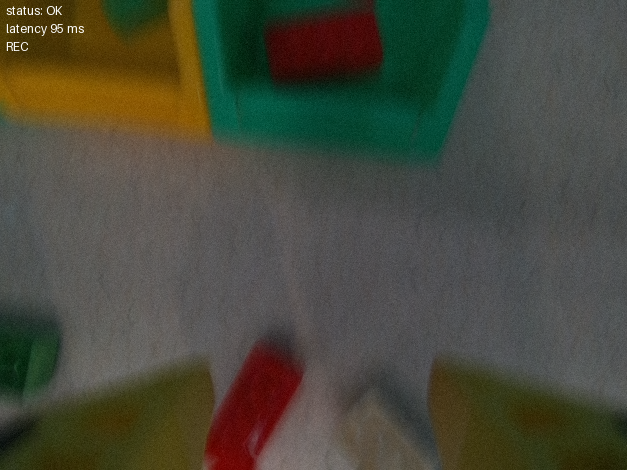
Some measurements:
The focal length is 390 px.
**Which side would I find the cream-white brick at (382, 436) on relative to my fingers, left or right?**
Right.

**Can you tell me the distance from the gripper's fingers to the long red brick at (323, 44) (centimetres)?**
About 18.6cm.

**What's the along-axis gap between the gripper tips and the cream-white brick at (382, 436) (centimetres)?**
About 6.6cm.

